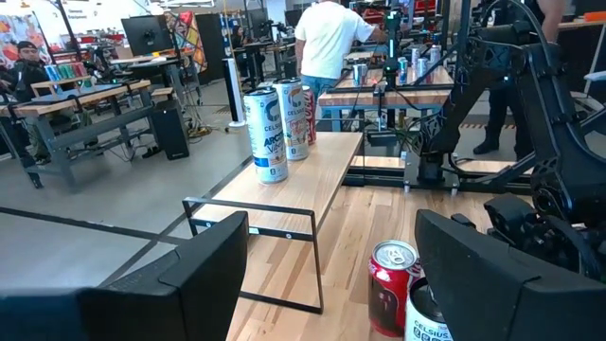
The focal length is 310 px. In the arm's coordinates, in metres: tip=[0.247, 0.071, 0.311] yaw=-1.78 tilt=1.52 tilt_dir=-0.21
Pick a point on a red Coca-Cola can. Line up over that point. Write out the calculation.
Red Coca-Cola can: pixel (394, 265)
Going straight down, the gripper lands: below the picture
Gap right in the picture ~ 0.078 m
Gap up in the picture ~ 0.205 m
Picture right, in the arm's axes = (cos(yaw), sin(yaw)) = (cos(-1.78), sin(-1.78)) = (-0.208, -0.978)
Picture up, in the arm's axes = (-sin(yaw), cos(yaw)) = (0.978, -0.208)
Move = gap right * picture right + gap up * picture up = 0.078 * (-0.208, -0.978) + 0.205 * (0.978, -0.208) = (0.184, -0.119) m
Goal = tip + move = (0.247, 0.071) + (0.184, -0.119) = (0.431, -0.048) m
Length of the move = sqrt(0.184**2 + (-0.119)**2) = 0.219 m
Lined up already (within 0.02 m)? 0.219 >= 0.02, so no
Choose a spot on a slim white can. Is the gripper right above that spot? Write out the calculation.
Slim white can: pixel (426, 325)
Going straight down, the gripper lands: below the picture
Gap right in the picture ~ 0.078 m
Gap up in the picture ~ 0.099 m
Picture right, in the arm's axes = (cos(yaw), sin(yaw)) = (cos(-1.78), sin(-1.78)) = (-0.208, -0.978)
Picture up, in the arm's axes = (-sin(yaw), cos(yaw)) = (0.978, -0.208)
Move = gap right * picture right + gap up * picture up = 0.078 * (-0.208, -0.978) + 0.099 * (0.978, -0.208) = (0.081, -0.097) m
Goal = tip + move = (0.247, 0.071) + (0.081, -0.097) = (0.328, -0.026) m
Length of the move = sqrt(0.081**2 + (-0.097)**2) = 0.126 m
Lined up (within 0.02 m)? 0.126 >= 0.02, so no
